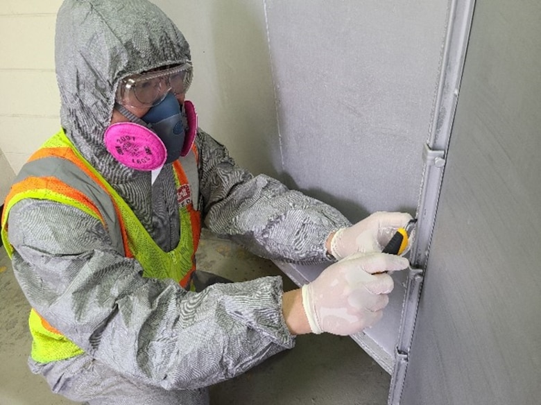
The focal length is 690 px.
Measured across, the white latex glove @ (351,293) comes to 4.1 inches.
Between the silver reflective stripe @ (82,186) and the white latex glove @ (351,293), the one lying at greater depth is the silver reflective stripe.
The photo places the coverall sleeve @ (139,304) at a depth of 40.7 inches.
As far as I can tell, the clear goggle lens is 44.9 inches from the camera.
